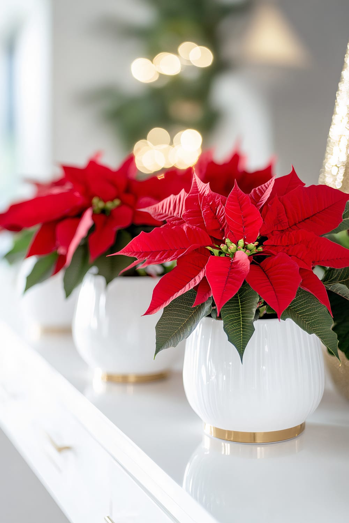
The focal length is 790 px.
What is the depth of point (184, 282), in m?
0.763
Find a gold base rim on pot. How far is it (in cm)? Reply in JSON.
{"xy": [254, 435], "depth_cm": 83.0}
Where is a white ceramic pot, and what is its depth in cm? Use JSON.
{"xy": [253, 381], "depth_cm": 79.7}
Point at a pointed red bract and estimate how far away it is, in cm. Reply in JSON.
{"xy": [166, 243], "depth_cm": 78.3}
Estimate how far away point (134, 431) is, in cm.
87.5
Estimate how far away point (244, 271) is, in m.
0.732
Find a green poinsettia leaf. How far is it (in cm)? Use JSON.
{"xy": [239, 317], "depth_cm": 75.2}
